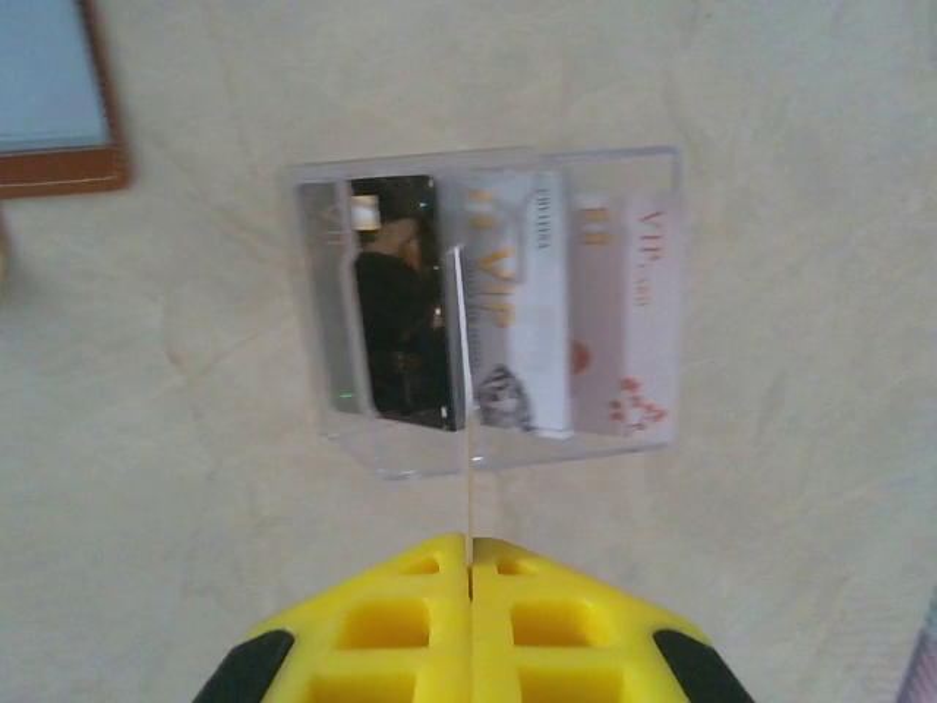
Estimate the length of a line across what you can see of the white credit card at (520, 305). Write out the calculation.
Physical size ≈ 8.9 cm
Endpoints: (505, 171), (536, 433)
Apparent size = sqrt((536 - 505)^2 + (433 - 171)^2) = 264 px
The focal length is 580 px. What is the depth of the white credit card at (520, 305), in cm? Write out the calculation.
Distance = focal length * physical size / apparent size = 580 * 8.9 / 264 = 19.6 cm
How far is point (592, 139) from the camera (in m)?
0.228
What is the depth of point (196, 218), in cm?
19.7
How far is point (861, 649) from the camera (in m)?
0.394
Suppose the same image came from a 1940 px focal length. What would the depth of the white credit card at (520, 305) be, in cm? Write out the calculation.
Distance = focal length * physical size / apparent size = 1940 * 8.9 / 264 = 65.4 cm
